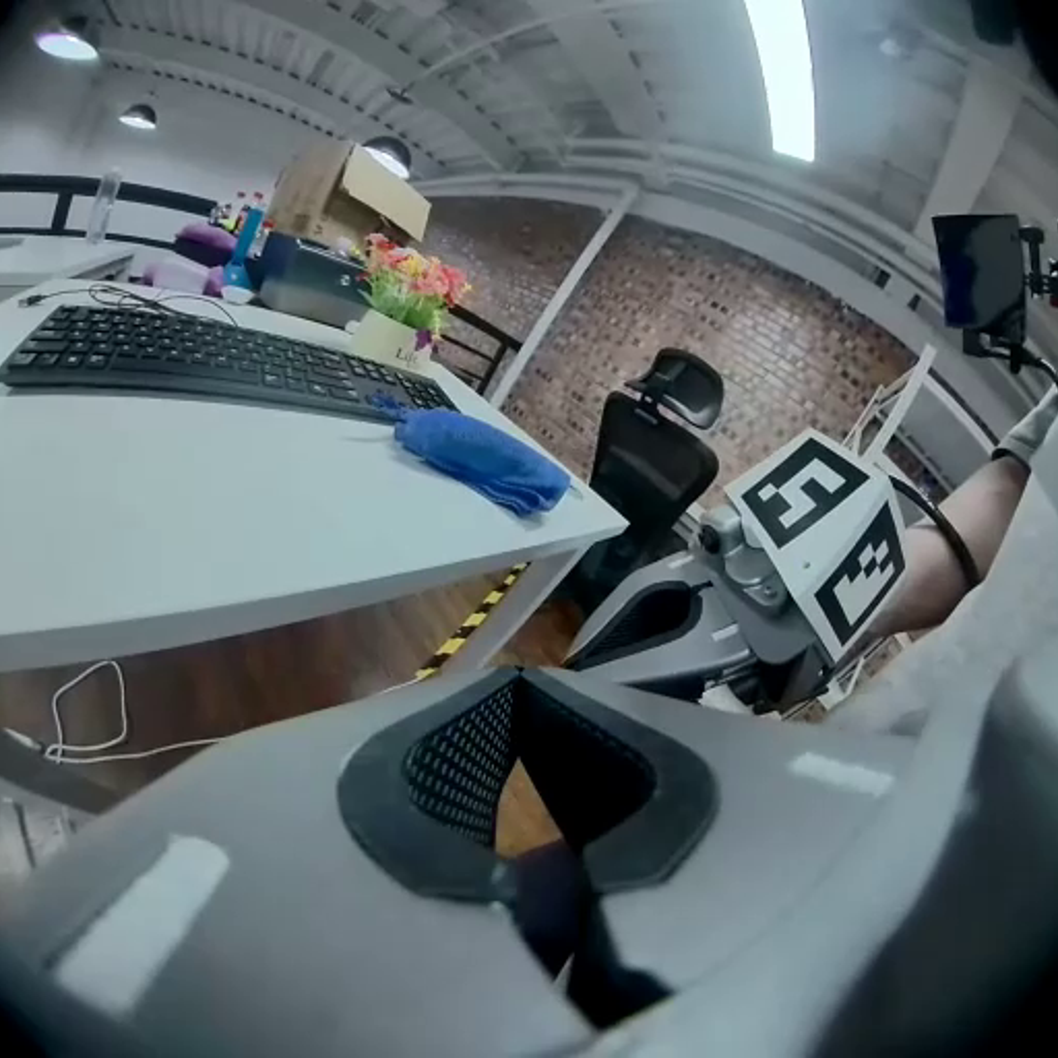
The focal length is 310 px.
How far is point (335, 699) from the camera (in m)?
0.676
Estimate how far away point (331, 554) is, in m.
0.140
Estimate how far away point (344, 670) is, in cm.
74.6
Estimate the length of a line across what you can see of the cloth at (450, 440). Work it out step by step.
Physical size: about 20.4 cm
Opposite edges: (371, 398), (559, 499)
Apparent size = sqrt((559 - 371)^2 + (499 - 398)^2) = 213 px
